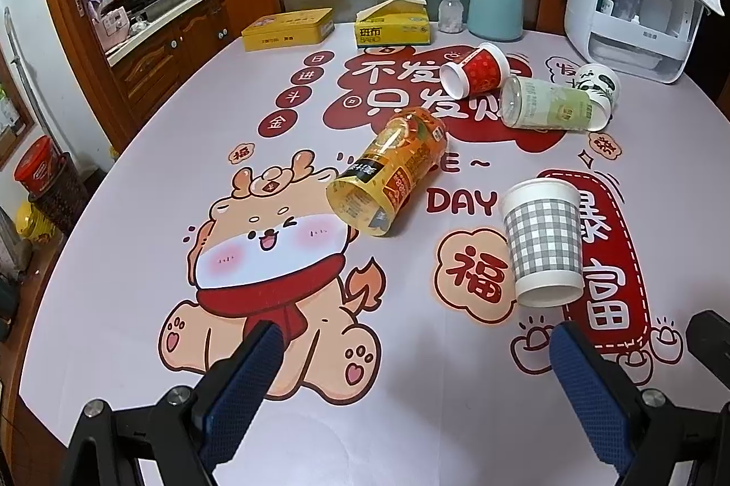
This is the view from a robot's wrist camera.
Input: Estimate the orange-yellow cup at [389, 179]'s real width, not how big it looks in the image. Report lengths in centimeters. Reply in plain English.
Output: The breadth of the orange-yellow cup at [389, 179] is about 5.4 cm.
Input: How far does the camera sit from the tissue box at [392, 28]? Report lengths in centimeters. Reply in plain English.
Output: Relative to the camera, the tissue box at [392, 28] sits at a depth of 52.9 cm.
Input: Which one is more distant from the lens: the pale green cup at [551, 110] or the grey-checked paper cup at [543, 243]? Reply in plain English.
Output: In terms of distance to the camera, between the pale green cup at [551, 110] and the grey-checked paper cup at [543, 243] the larger belongs to the pale green cup.
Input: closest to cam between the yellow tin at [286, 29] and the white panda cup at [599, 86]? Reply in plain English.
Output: Measured from the camera, the closer of the yellow tin at [286, 29] and the white panda cup at [599, 86] is the white panda cup.
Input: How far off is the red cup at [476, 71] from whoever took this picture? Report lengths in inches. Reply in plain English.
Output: In this image, the depth of the red cup at [476, 71] is roughly 16.0 in.
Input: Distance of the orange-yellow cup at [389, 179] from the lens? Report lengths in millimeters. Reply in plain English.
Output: Looking through the camera, the orange-yellow cup at [389, 179] is about 278 mm away.
